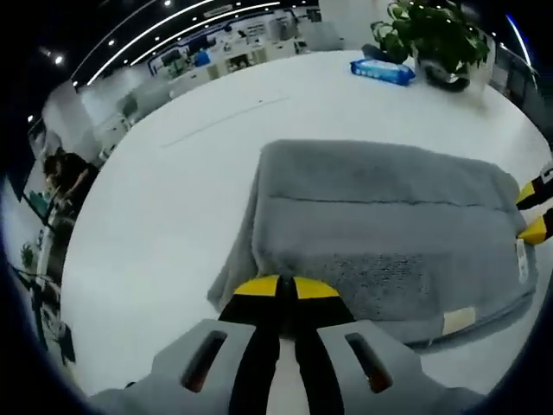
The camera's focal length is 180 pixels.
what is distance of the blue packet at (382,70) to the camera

12.4 in.

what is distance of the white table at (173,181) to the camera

9.5 in.

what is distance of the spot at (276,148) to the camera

6.5 in.

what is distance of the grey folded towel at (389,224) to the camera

4.7 in.

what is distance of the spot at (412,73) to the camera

12.1 in.

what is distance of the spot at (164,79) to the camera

144.5 in.

